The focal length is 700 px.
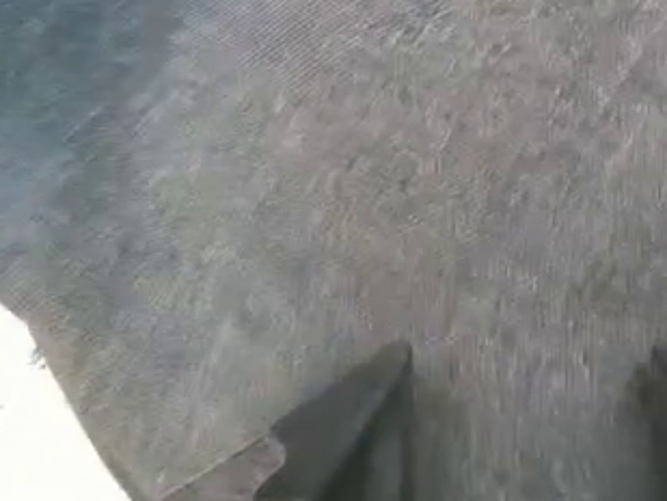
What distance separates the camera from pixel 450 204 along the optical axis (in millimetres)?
128

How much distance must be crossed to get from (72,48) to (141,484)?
9.8 cm

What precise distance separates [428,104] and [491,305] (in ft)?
0.134

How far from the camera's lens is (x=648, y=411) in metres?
0.105

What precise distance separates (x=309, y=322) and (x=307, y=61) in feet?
0.176

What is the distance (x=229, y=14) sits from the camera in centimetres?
15.7

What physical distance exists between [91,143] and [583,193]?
0.103m

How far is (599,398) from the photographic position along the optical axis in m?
0.109

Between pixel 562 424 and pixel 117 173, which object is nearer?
pixel 562 424

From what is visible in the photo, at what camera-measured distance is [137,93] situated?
0.160m

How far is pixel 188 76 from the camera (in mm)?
156

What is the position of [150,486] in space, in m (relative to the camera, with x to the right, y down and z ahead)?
(-0.030, 0.040, 0.126)

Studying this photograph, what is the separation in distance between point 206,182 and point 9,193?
1.80 inches

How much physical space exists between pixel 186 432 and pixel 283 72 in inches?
2.86

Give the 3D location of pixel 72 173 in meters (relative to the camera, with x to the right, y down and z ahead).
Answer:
(-0.053, -0.016, 0.159)

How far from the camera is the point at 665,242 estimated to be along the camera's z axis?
11.2 centimetres

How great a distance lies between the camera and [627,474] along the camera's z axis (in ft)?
0.335

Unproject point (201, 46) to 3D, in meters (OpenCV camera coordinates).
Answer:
(-0.027, -0.044, 0.157)

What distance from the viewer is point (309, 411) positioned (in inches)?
3.22

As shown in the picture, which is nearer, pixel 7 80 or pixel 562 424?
pixel 562 424
